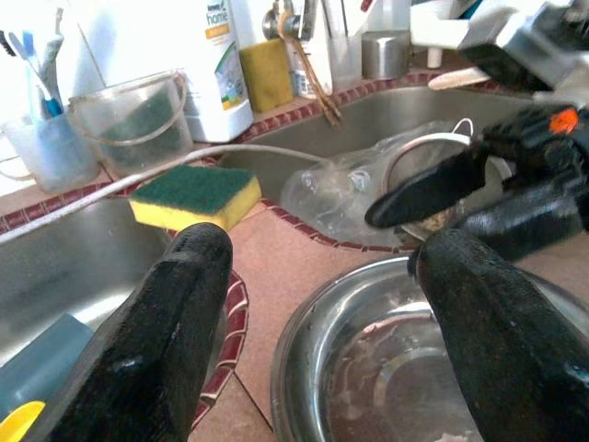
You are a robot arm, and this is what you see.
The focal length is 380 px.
Need to know the nearer one: pixel (429, 122) or pixel (32, 166).
pixel (32, 166)
Estimate the distance that separates pixel (190, 122) and pixel (404, 370). Measure in cm.
38.5 cm
Measure the straight-line distance from pixel (238, 93) to pixel (303, 339). Measure in cm.
36.5 cm
Which is closest to the camera between pixel (303, 339) and pixel (507, 392)?
pixel (507, 392)
